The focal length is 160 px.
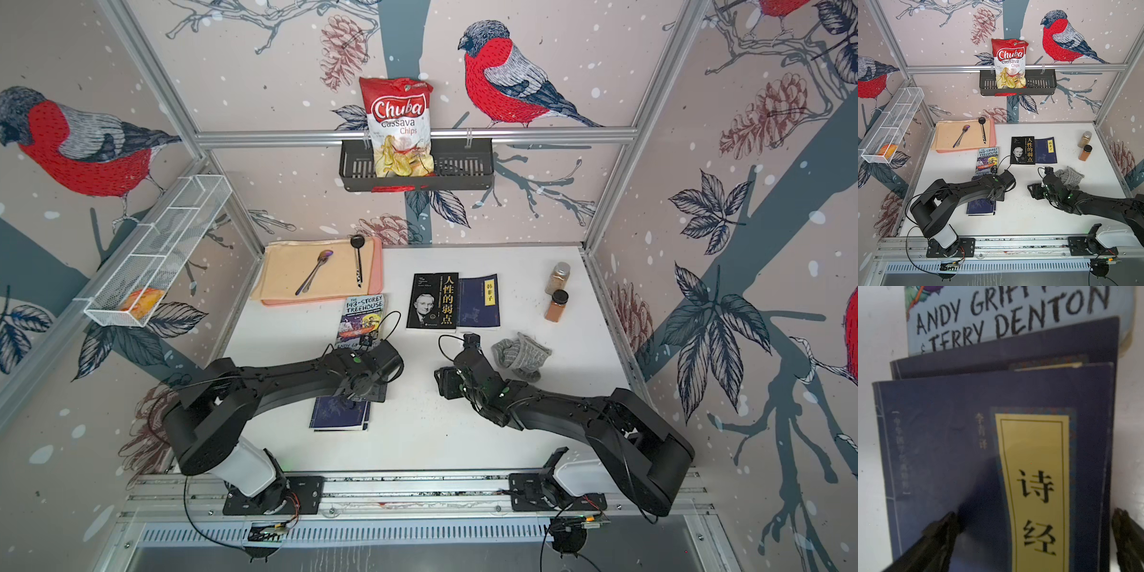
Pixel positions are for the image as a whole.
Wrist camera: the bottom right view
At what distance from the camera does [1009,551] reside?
0.304 ft

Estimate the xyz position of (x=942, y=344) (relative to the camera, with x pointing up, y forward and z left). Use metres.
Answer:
(0.052, 0.114, 0.036)

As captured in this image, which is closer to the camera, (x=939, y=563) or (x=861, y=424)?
(x=939, y=563)

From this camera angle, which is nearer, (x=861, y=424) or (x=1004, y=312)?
(x=1004, y=312)

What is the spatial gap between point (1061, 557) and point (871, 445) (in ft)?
0.587

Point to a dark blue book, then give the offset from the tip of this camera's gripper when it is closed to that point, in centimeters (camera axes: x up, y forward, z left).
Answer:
(943, 439), offset (4.4, 0.6, 5.1)

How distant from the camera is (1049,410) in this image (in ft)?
0.225

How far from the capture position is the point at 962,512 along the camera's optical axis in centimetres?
10.2

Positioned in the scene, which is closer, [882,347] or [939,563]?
[939,563]

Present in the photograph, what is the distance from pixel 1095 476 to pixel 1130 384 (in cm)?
4.9

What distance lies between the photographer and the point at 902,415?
0.111 meters

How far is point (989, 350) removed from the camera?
8.6cm

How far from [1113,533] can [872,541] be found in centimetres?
22.2

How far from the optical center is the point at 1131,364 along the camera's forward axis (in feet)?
0.230

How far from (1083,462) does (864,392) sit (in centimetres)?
18.7

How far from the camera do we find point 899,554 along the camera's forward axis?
0.129m

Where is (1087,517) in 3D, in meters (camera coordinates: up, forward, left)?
(-0.039, 0.069, -0.041)

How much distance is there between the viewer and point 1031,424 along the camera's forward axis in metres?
0.074
